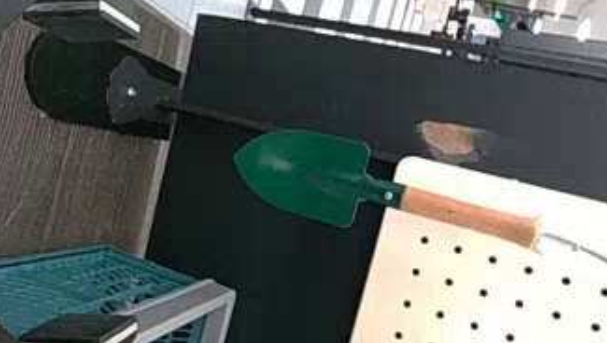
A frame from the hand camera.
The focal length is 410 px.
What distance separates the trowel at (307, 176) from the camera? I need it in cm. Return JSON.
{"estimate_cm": 30.6}
